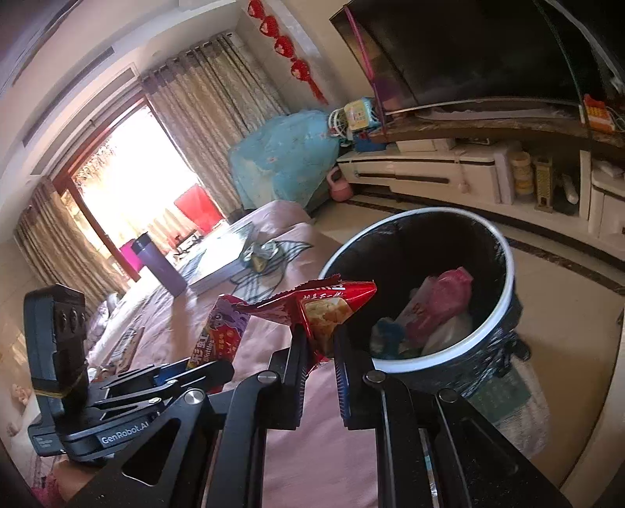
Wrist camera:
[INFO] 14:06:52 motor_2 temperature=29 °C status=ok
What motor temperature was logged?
The logged motor temperature was 29 °C.
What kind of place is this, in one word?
Home
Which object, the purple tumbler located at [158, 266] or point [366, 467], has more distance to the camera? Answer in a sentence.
Comparing point [366, 467] and the purple tumbler located at [158, 266], the more distant object is the purple tumbler located at [158, 266].
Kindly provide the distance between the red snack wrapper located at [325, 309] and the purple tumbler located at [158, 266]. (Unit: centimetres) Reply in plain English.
Straight-line distance, the red snack wrapper located at [325, 309] to the purple tumbler located at [158, 266]: 57.5 centimeters.
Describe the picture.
A black gripper holds a red snack wrapper near a lined bin, with a pink-covered surface, a large TV and a curtained window behind.
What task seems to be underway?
Throwing away snack wrappers
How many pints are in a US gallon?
8 pints
